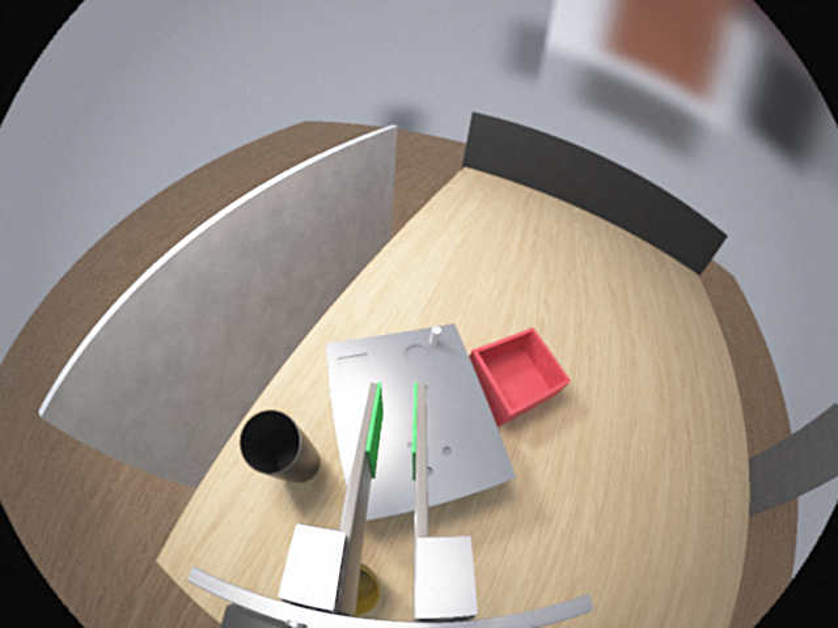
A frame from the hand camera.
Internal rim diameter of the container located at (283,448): 7 cm
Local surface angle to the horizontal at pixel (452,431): 0 degrees
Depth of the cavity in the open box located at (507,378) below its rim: 5 cm
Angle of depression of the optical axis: 50 degrees
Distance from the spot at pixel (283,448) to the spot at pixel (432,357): 23 cm
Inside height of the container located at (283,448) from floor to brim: 10 cm
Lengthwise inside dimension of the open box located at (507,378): 10 cm
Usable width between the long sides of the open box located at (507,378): 9 cm
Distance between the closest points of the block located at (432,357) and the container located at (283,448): 3 cm
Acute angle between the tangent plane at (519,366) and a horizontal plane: 0 degrees
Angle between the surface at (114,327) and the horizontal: 90 degrees
